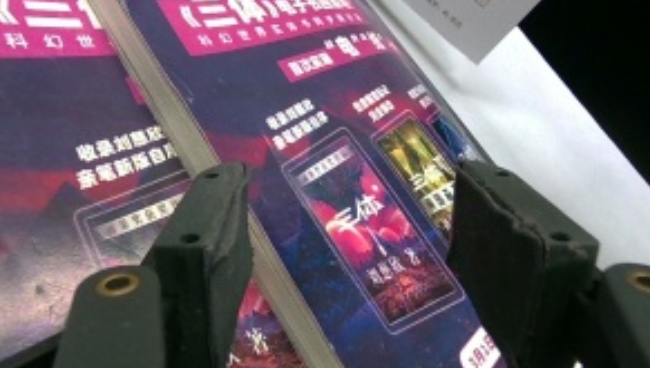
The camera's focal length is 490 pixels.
Guess how far the spot at pixel x=251, y=97 is from the lens.
Answer: 153 millimeters
For this image, is the camera closer to the spot at pixel x=483, y=264 or not, when compared with the spot at pixel x=365, y=81?
Answer: Yep
Estimate the real-world distance between the spot at pixel x=496, y=1 and the spot at pixel x=282, y=54.
Answer: 186 millimeters
the camera and the spot at pixel x=199, y=70 more than 60 millimeters apart?
Answer: Yep
